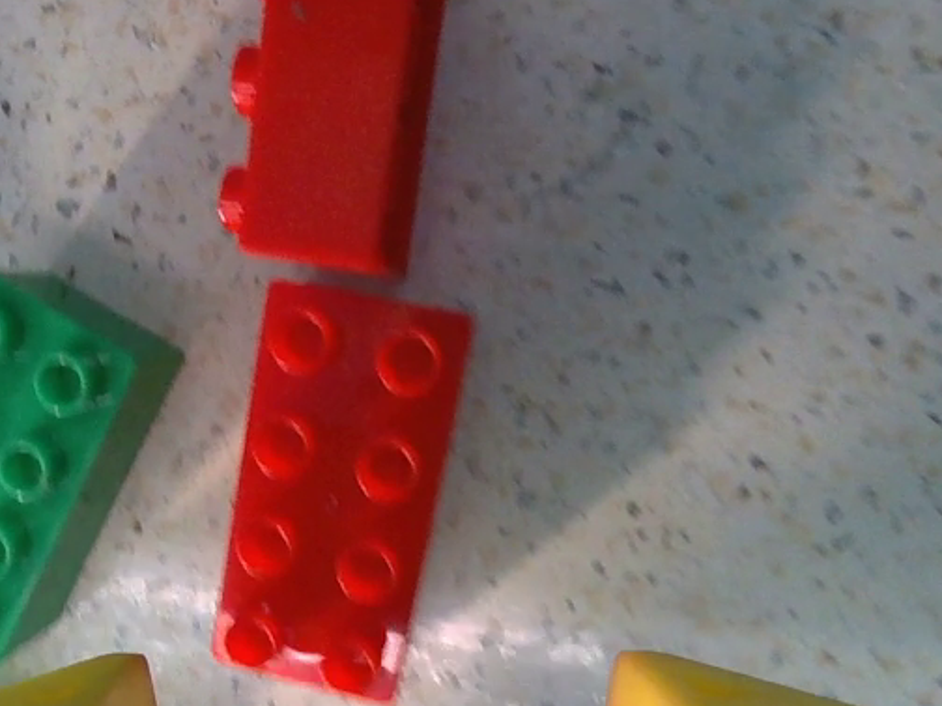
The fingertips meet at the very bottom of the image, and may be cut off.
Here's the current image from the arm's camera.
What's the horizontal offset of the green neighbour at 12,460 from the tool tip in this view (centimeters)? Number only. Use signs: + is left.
5.9
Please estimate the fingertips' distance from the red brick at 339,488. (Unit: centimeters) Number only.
3.0
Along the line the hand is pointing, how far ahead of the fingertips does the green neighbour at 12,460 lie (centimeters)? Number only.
3.5
